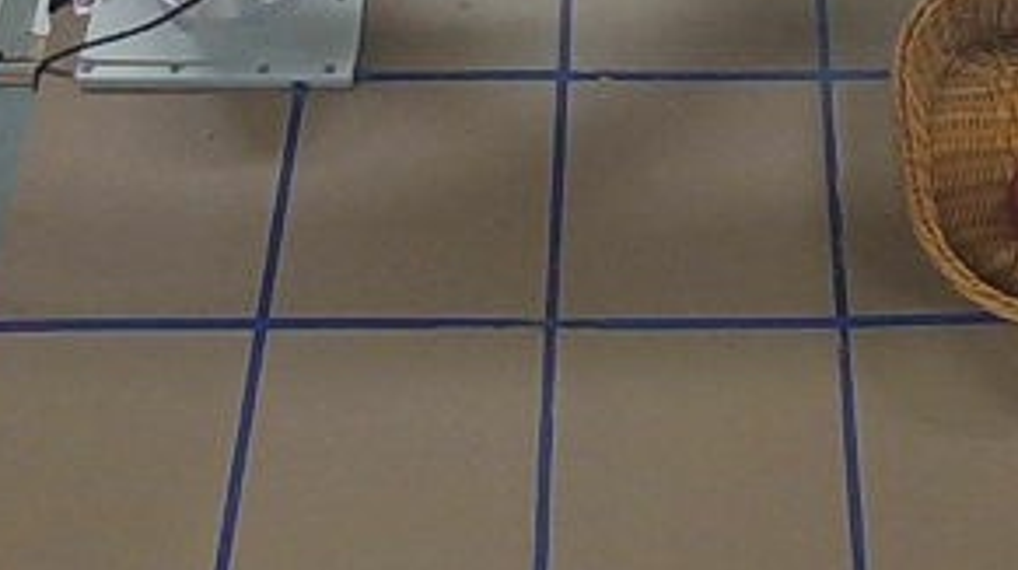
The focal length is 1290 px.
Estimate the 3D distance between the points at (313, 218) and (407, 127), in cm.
11.5
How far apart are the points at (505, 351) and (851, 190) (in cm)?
32.6
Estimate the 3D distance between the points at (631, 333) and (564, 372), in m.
0.062
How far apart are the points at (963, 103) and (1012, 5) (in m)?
0.107
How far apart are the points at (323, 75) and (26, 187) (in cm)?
27.0
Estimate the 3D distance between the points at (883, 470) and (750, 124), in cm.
32.5
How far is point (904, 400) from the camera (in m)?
1.028
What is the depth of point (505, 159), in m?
1.137
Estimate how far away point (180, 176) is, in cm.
113.1
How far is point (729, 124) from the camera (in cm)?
115.4
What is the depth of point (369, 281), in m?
1.083
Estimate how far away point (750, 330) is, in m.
1.058
